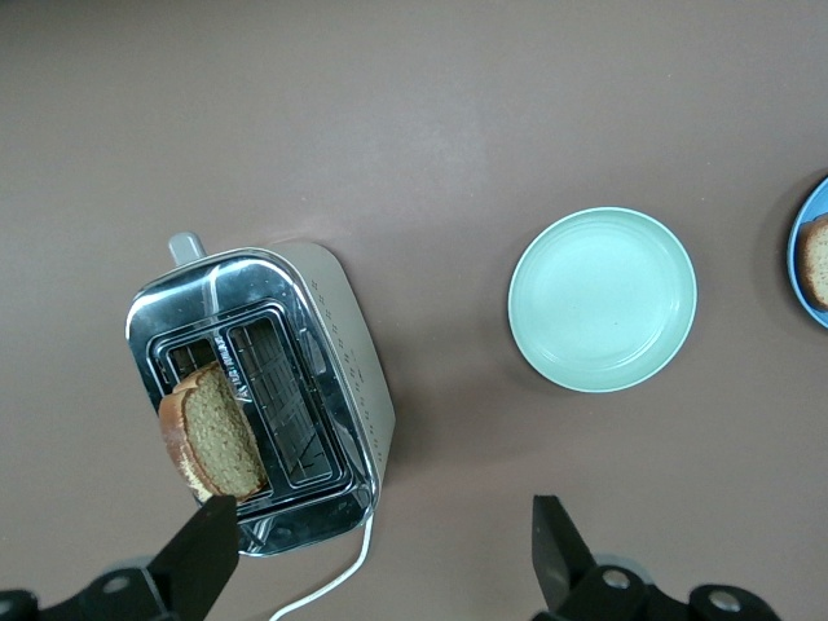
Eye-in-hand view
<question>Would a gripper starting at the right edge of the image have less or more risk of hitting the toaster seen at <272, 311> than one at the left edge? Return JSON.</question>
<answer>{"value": "less"}</answer>
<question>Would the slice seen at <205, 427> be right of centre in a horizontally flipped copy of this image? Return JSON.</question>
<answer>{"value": "yes"}</answer>
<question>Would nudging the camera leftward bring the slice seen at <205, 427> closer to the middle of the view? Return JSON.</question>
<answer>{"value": "yes"}</answer>
